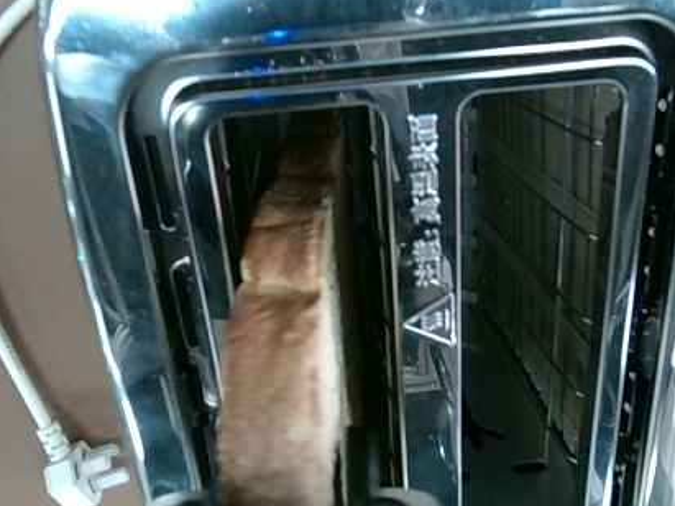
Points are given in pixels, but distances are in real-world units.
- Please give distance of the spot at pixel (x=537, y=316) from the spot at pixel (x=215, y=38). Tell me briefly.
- Straight line: 13.1 centimetres.
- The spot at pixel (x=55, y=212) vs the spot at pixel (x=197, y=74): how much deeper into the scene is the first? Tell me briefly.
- Around 19.7 centimetres, I think.
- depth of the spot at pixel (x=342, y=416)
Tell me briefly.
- Its depth is about 13.7 centimetres.
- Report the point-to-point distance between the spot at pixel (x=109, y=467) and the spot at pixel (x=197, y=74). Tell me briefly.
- Straight line: 32.1 centimetres.
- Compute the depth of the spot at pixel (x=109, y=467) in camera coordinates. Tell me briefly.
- Its depth is about 37.8 centimetres.
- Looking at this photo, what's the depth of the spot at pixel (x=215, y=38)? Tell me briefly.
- Depth: 11.7 centimetres.
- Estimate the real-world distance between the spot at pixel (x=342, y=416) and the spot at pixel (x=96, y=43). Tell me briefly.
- 8.9 centimetres or so.
